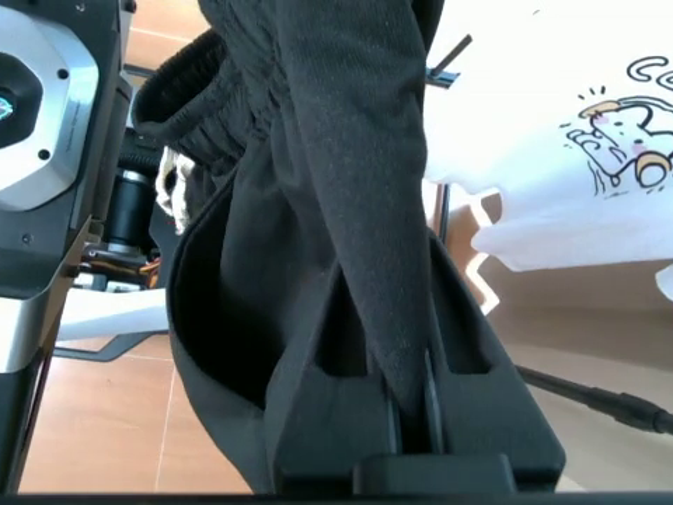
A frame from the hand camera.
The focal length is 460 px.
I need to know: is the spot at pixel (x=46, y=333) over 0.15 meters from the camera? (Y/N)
Y.
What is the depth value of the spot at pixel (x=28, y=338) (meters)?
0.304 meters.
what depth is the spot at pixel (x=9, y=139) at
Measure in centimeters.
31.7 centimeters.
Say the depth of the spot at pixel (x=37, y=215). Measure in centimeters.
33.9 centimeters.
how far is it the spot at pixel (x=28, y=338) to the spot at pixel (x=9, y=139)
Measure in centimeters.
13.7 centimeters.
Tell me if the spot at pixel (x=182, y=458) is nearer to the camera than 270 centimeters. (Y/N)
Y.
